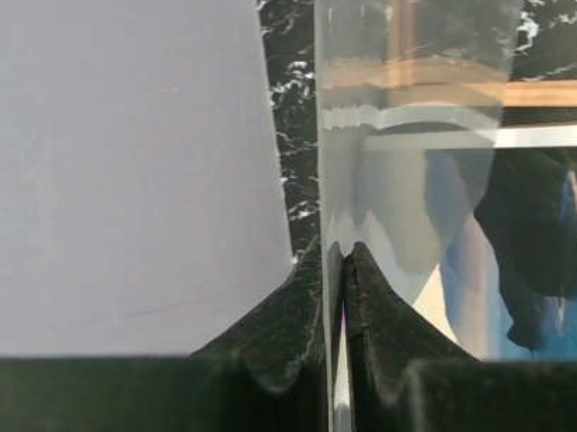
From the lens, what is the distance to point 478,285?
553 millimetres

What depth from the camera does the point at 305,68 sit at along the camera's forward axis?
2.363 ft

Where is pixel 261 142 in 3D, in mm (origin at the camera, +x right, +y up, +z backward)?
(-33, 96, -790)

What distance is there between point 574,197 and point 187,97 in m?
0.461

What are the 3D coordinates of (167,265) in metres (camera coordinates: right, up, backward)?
(-0.136, -0.056, -0.716)

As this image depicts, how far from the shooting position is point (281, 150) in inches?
30.89

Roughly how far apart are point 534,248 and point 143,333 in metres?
0.429

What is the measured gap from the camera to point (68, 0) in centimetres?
66.5

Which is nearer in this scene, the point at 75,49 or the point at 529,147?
the point at 529,147

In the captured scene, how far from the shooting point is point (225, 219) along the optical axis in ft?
2.484

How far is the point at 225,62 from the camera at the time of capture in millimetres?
765

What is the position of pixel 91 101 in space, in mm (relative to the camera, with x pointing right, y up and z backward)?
(-211, 125, -675)

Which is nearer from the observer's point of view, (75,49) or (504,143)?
(504,143)

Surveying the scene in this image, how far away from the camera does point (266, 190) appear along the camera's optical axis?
791 mm

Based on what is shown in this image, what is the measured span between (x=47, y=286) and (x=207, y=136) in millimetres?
245

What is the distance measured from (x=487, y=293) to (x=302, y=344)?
49.9 centimetres

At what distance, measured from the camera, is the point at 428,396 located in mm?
32

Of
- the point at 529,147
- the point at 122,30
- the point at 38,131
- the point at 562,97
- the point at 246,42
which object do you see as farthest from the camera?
the point at 246,42

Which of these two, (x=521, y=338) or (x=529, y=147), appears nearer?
(x=529, y=147)

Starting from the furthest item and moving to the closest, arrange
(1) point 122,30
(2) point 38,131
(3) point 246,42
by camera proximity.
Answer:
(3) point 246,42 > (1) point 122,30 > (2) point 38,131

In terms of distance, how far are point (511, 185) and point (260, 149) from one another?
366mm

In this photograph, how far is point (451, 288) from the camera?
58.1 cm

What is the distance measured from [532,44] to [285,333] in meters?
0.463
